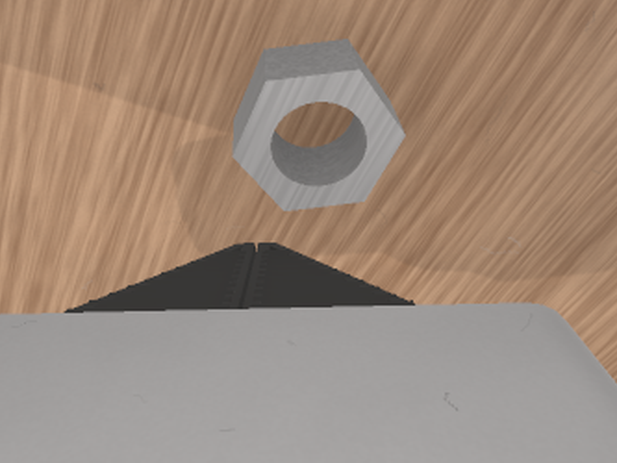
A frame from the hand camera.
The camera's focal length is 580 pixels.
Find the depth of the nut at pixel column 325, row 163.
(1) 16.2 cm
(2) 23.7 cm
(3) 34.6 cm
(4) 11.1 cm
(1)
Please tell me the depth of the spot at column 614, row 360 as seen from the camera.
(1) 11.5 cm
(2) 24.8 cm
(2)
Range to the spot at column 378, row 130?
(1) 8.4 cm
(2) 14.5 cm
(2)
From this vantage point, how far off is the spot at column 440, row 104?
(1) 4.4 cm
(2) 10.6 cm
(3) 16.5 cm
(4) 6.8 cm
(3)
What's the range from the camera to the spot at column 184, row 67?
(1) 15.1 cm
(2) 3.8 cm
(3) 7.6 cm
(4) 1.9 cm
(1)
